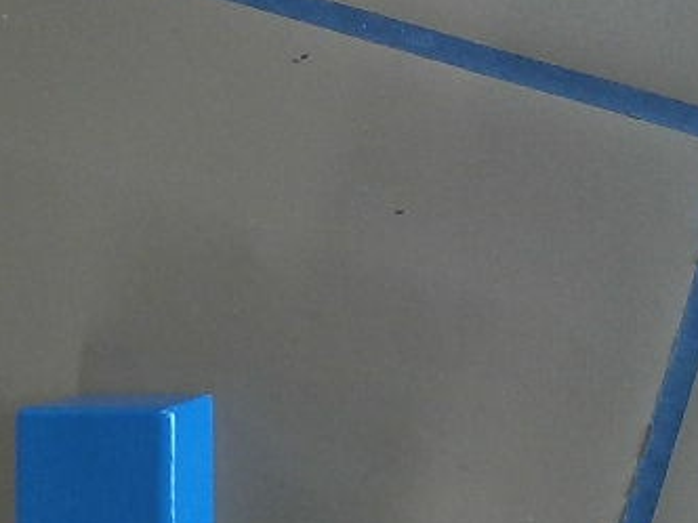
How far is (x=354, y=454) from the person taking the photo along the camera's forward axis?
13.36 inches

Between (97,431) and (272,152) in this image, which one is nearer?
(97,431)

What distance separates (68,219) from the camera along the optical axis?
0.356 metres

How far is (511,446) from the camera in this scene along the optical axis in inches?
13.11

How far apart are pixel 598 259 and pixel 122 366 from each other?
0.172 metres

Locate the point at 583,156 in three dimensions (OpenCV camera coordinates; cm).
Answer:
(8.2, -3.7, 33.4)

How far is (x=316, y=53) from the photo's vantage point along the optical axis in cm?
34.8

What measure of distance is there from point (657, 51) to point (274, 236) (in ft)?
0.488

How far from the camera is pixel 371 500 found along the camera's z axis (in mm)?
338

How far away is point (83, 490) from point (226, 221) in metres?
0.104

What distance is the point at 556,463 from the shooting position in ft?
1.085

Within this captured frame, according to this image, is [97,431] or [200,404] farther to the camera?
[200,404]

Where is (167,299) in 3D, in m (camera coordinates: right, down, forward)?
(-0.064, 0.014, 0.350)

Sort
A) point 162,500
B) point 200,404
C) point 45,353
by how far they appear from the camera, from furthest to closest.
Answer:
point 45,353 > point 200,404 > point 162,500

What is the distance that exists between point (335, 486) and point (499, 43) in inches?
6.53

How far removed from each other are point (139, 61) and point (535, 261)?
0.158 meters

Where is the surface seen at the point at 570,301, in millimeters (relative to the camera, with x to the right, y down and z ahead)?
(77, 14, 333)

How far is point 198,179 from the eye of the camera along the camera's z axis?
0.351 metres

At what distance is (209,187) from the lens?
350 mm

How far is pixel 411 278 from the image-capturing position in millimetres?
340

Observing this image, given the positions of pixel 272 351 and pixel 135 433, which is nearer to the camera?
pixel 135 433

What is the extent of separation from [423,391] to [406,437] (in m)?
0.017

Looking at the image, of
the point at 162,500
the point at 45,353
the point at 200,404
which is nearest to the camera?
the point at 162,500
